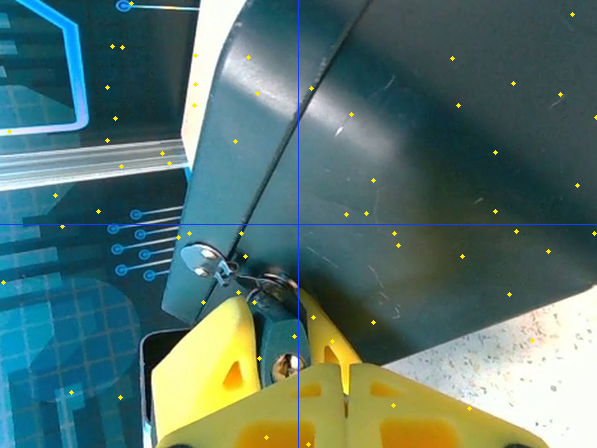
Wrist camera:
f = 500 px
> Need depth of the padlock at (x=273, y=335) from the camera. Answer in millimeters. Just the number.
117
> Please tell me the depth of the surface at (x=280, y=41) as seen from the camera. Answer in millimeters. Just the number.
75
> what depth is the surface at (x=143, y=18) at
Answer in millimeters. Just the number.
638
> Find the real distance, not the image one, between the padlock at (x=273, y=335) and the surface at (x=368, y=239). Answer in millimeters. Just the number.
35
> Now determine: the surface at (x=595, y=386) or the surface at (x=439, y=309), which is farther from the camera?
surface at (x=595, y=386)
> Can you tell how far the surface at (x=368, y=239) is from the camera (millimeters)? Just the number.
100
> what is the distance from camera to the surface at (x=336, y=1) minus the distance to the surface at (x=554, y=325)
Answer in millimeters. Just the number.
-123
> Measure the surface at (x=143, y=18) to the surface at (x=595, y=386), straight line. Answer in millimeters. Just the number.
639
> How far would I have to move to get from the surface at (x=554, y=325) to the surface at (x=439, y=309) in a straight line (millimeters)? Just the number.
117
